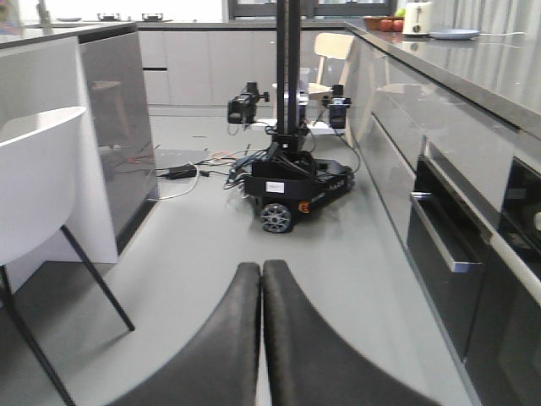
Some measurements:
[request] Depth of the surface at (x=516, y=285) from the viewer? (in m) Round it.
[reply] 0.81 meters
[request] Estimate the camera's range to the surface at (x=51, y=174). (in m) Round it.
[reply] 0.99 meters
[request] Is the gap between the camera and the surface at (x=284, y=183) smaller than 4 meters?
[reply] yes
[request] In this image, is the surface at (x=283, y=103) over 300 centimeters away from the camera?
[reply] no
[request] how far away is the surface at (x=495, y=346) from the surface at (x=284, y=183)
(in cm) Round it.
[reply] 115 centimeters
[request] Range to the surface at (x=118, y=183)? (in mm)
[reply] 1798 millimeters
